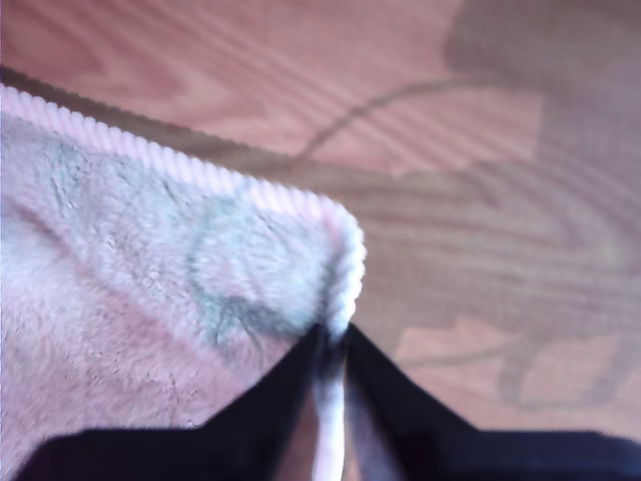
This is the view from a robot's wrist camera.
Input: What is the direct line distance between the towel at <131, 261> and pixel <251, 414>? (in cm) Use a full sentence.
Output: The segment joining the towel at <131, 261> and pixel <251, 414> has a length of 11.6 cm.
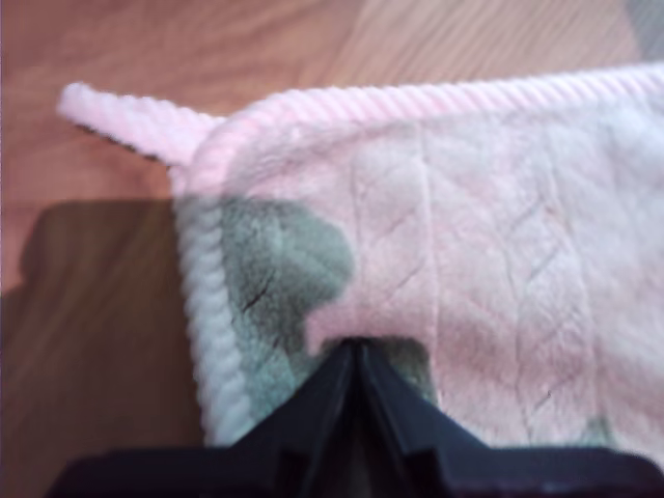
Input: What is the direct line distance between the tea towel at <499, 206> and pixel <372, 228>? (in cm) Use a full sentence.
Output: The segment joining the tea towel at <499, 206> and pixel <372, 228> has a length of 3.9 cm.
